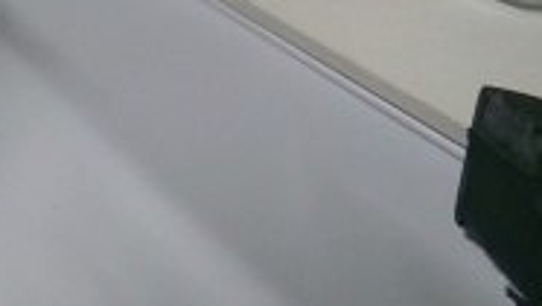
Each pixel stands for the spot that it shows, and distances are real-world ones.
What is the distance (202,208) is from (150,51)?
88mm

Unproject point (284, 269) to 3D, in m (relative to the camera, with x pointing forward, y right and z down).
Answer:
(0.208, 0.003, 0.036)

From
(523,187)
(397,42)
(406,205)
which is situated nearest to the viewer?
(523,187)

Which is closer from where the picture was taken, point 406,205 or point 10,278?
point 10,278

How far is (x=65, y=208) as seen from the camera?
0.220 metres

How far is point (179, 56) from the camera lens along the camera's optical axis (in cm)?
27.3

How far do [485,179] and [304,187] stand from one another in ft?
0.442

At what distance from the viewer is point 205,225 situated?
218 mm

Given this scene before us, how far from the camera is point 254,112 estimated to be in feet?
0.826

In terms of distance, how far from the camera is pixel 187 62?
0.270 m

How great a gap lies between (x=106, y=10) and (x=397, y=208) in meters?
0.164

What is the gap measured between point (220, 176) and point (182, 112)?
3.6 centimetres

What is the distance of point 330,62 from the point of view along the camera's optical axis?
257 millimetres

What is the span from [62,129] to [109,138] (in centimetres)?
2.1

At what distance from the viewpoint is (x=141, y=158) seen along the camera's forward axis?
0.774 feet

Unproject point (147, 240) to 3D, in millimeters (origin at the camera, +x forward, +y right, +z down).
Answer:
(213, -42, 30)

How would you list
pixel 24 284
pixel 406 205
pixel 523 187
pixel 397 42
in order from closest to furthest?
1. pixel 523 187
2. pixel 24 284
3. pixel 406 205
4. pixel 397 42

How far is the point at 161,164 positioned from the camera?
9.21 inches

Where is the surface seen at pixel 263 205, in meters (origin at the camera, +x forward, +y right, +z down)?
(0.224, -0.003, 0.018)

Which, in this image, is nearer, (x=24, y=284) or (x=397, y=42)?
(x=24, y=284)

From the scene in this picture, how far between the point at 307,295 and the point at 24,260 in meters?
0.093

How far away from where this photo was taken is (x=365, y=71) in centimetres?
24.8
